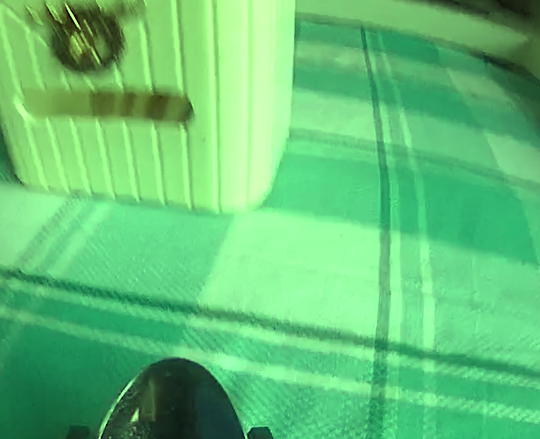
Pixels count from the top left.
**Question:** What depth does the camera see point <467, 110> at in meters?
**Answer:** about 0.407 m

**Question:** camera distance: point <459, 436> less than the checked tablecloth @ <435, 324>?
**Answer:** yes

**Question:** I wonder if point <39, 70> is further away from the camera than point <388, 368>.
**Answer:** yes

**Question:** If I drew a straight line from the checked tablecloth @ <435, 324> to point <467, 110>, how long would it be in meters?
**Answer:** about 0.291 m

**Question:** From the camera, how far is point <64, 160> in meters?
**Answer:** about 0.234 m

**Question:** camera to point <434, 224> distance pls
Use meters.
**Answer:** about 0.251 m

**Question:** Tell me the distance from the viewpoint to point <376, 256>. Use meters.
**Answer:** about 0.224 m

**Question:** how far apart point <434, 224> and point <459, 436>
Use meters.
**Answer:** about 0.129 m

